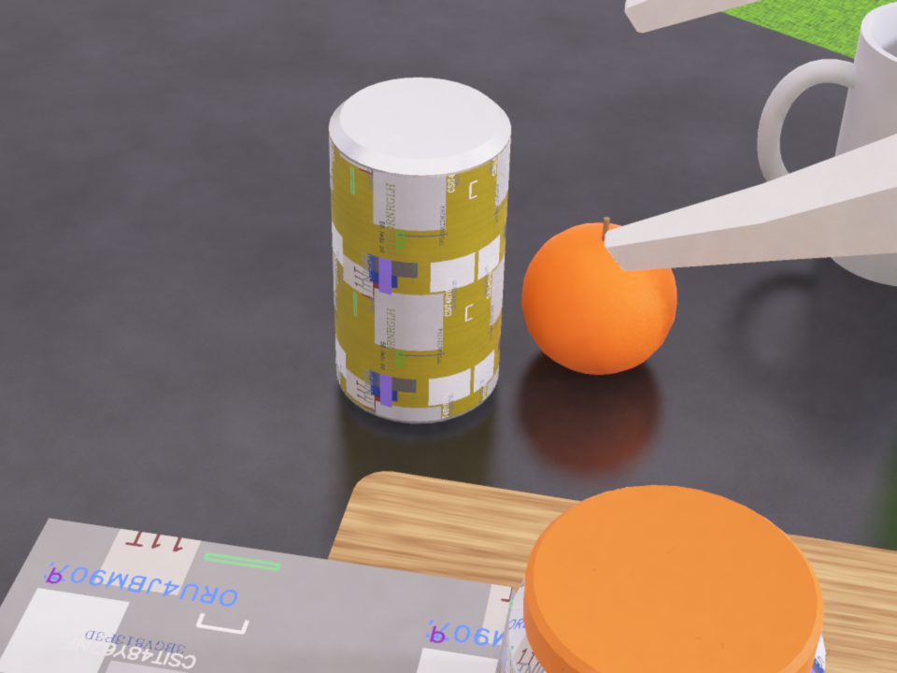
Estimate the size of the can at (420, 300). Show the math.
Physical size ≈ 13.3 cm
Edges: (420, 78), (420, 423)
Apparent size = 423 - 78 = 345 px
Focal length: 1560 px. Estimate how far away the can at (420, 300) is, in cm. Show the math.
Distance from the camera = focal length * physical size / apparent size = 1560 * 13.3 / 345 = 60.1 cm
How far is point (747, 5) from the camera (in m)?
2.665
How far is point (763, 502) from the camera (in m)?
0.583
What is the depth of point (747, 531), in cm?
42.1
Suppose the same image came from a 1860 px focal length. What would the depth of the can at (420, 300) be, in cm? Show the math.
Distance from the camera = focal length * physical size / apparent size = 1860 * 13.3 / 345 = 71.7 cm
